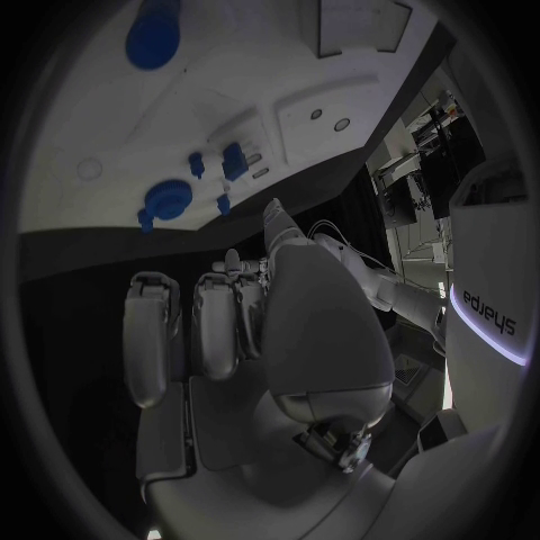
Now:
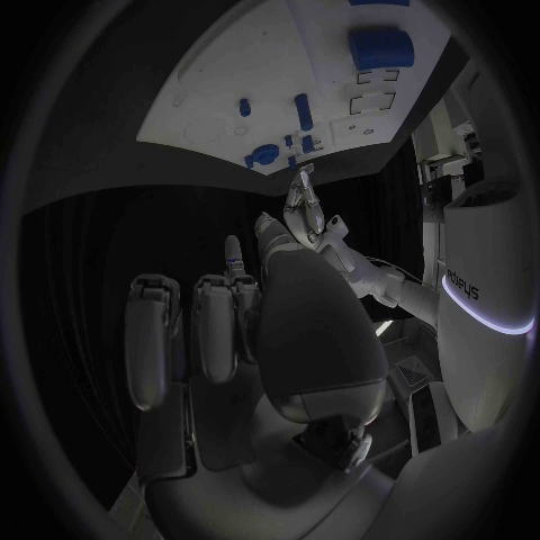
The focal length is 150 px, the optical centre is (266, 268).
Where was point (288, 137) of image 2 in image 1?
[196, 158]
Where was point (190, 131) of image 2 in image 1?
out of view
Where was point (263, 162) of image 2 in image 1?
[165, 215]
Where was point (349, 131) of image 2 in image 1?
[311, 124]
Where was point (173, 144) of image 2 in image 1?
out of view
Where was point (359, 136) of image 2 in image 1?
[327, 137]
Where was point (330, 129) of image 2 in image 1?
[275, 125]
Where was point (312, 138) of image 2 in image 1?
[242, 151]
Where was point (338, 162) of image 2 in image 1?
[292, 192]
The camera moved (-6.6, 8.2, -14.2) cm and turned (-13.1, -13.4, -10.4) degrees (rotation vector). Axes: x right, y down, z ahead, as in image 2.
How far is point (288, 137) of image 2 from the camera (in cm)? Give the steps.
In image 1: (196, 158)
Lens distortion: too large to triangulate
Estimated depth ≈ 25.5 cm
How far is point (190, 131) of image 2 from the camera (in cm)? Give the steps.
In image 1: out of view, so can't triangulate
Estimated depth ≈ 17.2 cm
